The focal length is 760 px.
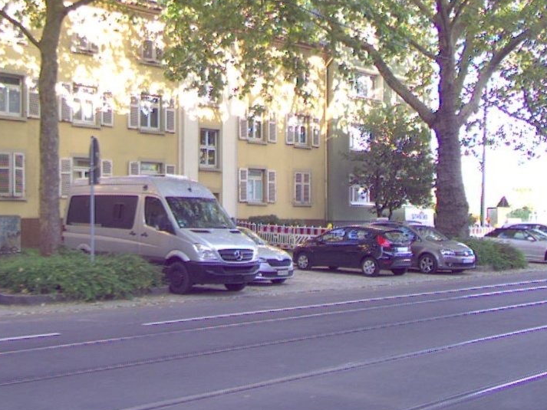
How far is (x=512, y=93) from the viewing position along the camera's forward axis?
121 feet

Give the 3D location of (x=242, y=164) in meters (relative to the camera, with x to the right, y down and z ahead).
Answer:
(-1.60, -1.92, 37.07)

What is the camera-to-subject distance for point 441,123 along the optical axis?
28.2m

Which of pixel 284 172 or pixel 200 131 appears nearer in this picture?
pixel 200 131

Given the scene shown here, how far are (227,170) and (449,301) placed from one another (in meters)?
23.3

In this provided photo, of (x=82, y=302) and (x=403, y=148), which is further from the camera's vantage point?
(x=403, y=148)

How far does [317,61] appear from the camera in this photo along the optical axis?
4152cm

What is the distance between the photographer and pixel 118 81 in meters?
31.6

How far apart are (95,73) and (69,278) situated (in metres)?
18.0

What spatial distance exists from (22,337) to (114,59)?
24.0 meters

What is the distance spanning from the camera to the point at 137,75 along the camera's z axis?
3233 centimetres

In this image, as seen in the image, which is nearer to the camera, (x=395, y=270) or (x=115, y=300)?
(x=115, y=300)

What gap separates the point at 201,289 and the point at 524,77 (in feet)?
83.6

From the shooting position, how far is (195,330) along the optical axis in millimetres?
9723

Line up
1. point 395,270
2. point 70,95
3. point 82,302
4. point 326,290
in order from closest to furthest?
point 82,302
point 326,290
point 395,270
point 70,95

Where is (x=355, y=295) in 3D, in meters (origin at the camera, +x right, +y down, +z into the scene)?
(1.48, 1.62, 14.39)

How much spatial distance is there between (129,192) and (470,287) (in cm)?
780

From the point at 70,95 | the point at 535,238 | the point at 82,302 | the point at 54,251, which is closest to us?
the point at 82,302

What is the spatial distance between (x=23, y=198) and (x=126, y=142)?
553 centimetres

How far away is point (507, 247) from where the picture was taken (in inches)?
1092

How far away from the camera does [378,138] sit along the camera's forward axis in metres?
39.7

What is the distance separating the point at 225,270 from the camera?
1600 cm

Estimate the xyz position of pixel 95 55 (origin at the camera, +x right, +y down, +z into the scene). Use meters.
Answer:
(-7.40, -5.95, 30.62)
